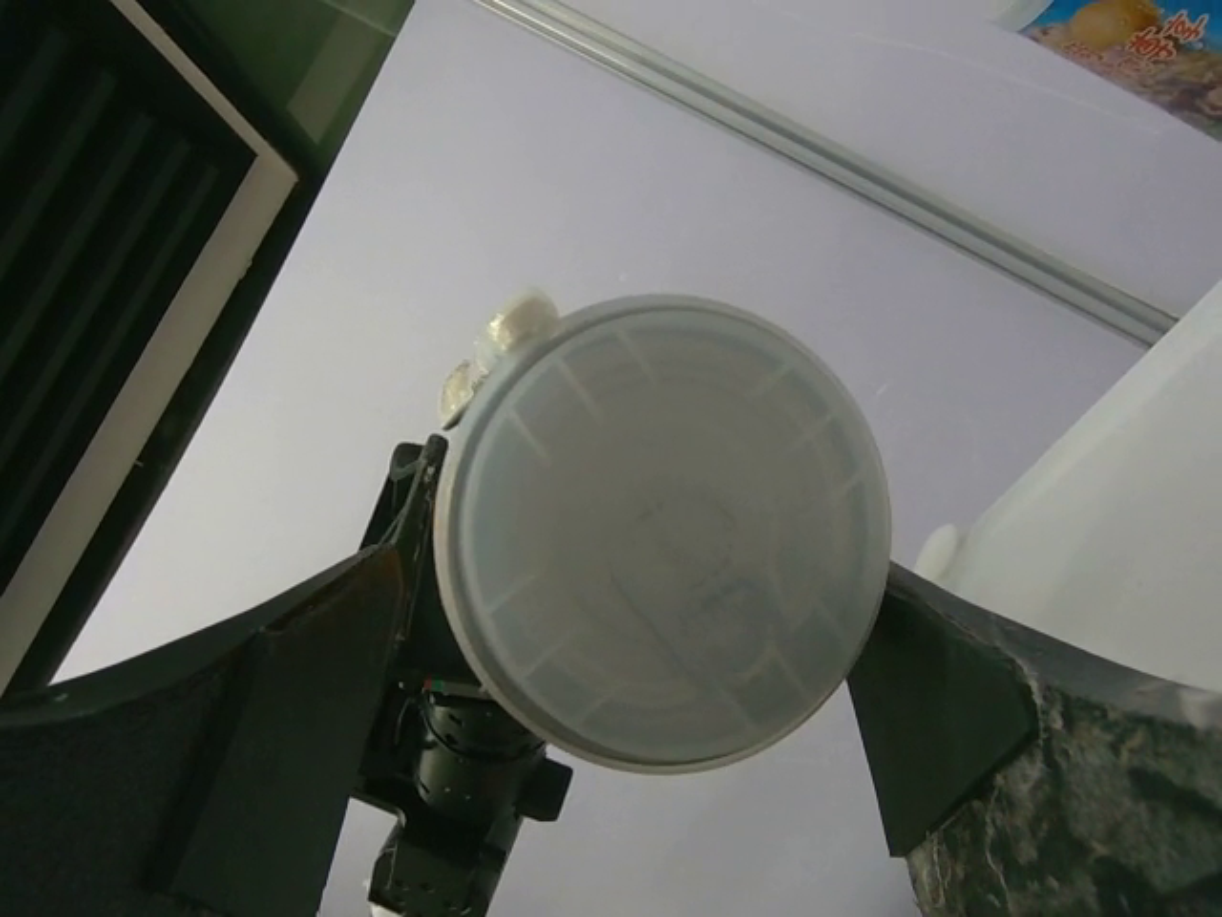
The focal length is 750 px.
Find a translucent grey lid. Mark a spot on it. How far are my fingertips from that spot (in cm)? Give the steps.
Where the fingertips would meet: pixel (614, 560), depth ≈ 14.9 cm
Translucent grey lid: pixel (663, 530), depth ≈ 10.1 cm
Forward = object depth - fingertip depth = 10.1 - 14.9 = -4.8 cm
Right of the fingertips ≈ 0.7 cm
Down from the fingertips ≈ -1.0 cm
Distance = √(forward² + right² + down²) = √((-4.8)² + 0.7² + (-1.0)²) = 5.0 cm
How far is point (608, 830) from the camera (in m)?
0.781
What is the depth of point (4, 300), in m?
1.731
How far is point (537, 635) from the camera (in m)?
0.098
